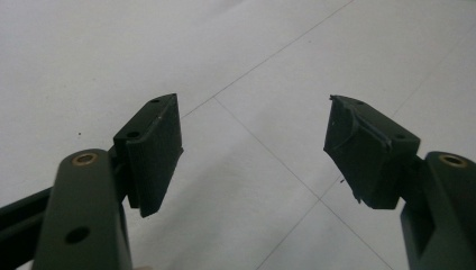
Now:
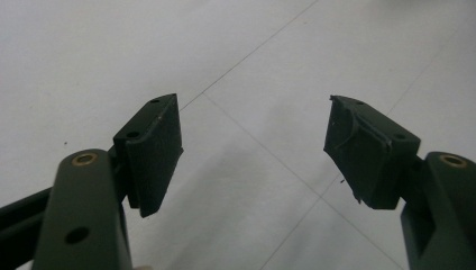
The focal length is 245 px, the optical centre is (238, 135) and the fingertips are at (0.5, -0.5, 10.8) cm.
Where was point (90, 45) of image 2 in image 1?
[107, 44]
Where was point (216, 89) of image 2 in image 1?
[226, 94]
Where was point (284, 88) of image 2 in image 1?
[290, 97]
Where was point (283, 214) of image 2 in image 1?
[284, 213]
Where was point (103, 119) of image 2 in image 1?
[117, 114]
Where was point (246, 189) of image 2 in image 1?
[250, 188]
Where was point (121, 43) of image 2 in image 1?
[138, 44]
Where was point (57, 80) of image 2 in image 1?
[74, 74]
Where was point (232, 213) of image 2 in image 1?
[235, 211]
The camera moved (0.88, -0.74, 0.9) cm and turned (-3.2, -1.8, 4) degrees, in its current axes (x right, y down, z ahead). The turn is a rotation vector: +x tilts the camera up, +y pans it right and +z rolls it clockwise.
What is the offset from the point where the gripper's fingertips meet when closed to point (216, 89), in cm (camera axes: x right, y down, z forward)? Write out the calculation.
In image 1: (226, 94)
Lens distortion: small, but the shift is too small to rely on once the turn is undone
Depth ~ 15.6 cm
Right of the camera = (x - centre x) * depth / focal length = (216 - 238) * 15.6 / 245 = -1.4 cm
Down from the camera = (y - centre y) * depth / focal length = (89 - 135) * 15.6 / 245 = -2.9 cm
From the fingertips = (right, down, depth) - fingertips = (-1.4, -2.9, 15.6) - (0.5, -0.5, 10.8) = (-1.9, -2.4, 4.8) cm
Between the fingers? no
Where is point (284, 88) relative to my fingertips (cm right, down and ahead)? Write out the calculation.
In image 1: (290, 97)
Lens distortion: small
Corrected for the turn = (290, 97) rotated by (3.2, 1.8, -4) degrees = (295, 79)
Disparity in x = 295 - 284 = 11 px
Pixels from centre = 295 - 238 = 57 px
Depth = (focal length * move right - pixels from centre * move ahead) / disparity = (245 * 0.88 - 57 * 0.9) / 11 = (215.6 - 51.3) / 11 = 164.3 / 11 = 14.9 cm
Right of the camera = (x - centre x) * depth / focal length = (284 - 238) * 14.9 / 245 = 2.8 cm
Down from the camera = (y - centre y) * depth / focal length = (88 - 135) * 14.9 / 245 = -2.9 cm
From the fingertips = (right, down, depth) - fingertips = (2.8, -2.9, 14.9) - (0.5, -0.5, 10.8) = (2.3, -2.4, 4.1) cm
Between the fingers? no
